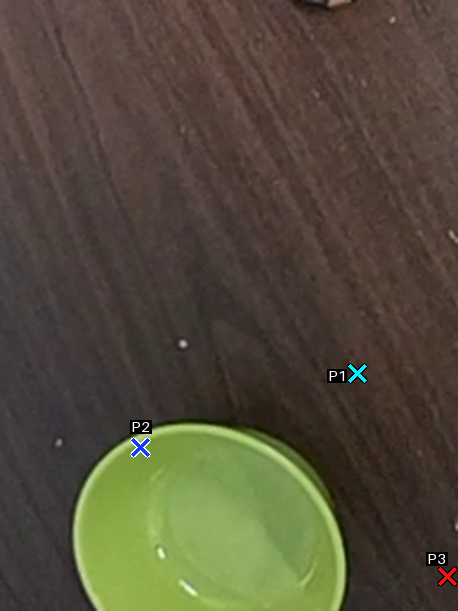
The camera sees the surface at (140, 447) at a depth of 12.3 inches.
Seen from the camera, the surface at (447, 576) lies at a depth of 12.8 inches.
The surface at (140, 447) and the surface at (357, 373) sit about 3.7 inches from each other.
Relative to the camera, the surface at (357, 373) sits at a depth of 12.9 inches.
